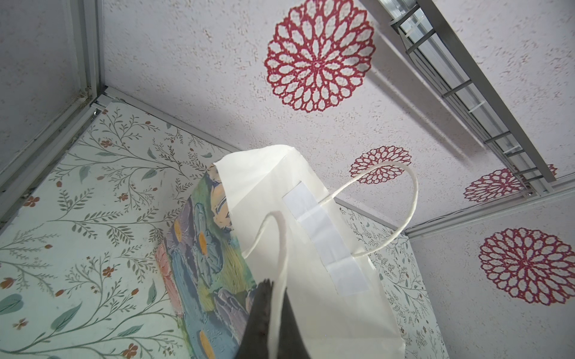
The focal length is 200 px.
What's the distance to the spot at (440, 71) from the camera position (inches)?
about 14.2 inches
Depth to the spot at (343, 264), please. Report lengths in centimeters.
about 23.6 centimeters
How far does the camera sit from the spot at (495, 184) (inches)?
about 26.0 inches
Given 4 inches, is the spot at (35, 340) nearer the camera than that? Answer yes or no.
no
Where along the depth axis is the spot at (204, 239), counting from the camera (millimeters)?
about 204 millimeters
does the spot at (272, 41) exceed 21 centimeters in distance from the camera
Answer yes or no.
yes
